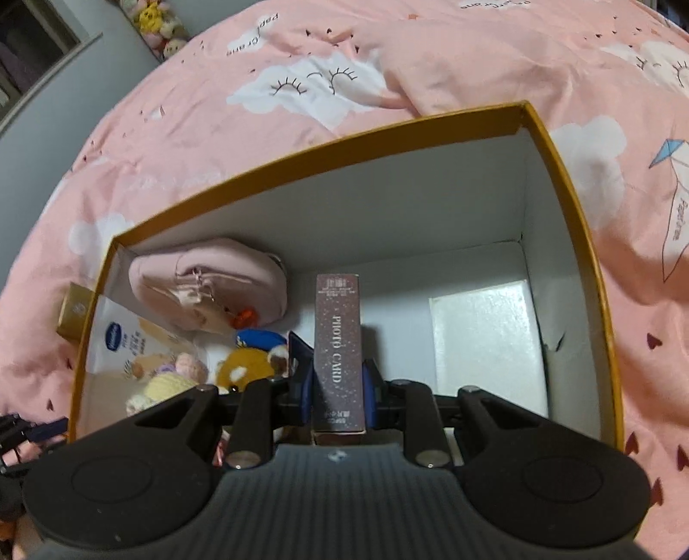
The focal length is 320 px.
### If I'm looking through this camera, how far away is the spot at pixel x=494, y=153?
13.4 centimeters.

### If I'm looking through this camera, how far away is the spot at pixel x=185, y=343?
25.6 centimeters.

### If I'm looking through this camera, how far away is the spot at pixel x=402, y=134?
13.3 centimeters.

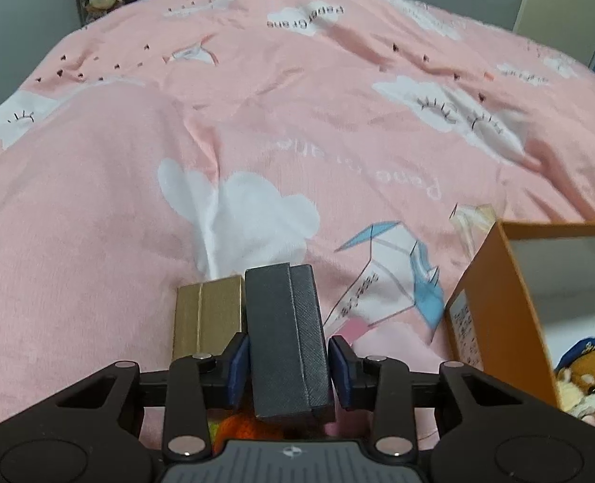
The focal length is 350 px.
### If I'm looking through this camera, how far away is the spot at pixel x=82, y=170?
19.2 centimeters.

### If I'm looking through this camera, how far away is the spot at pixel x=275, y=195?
29.1 centimeters.

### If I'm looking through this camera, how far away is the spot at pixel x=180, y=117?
34.1 centimeters.

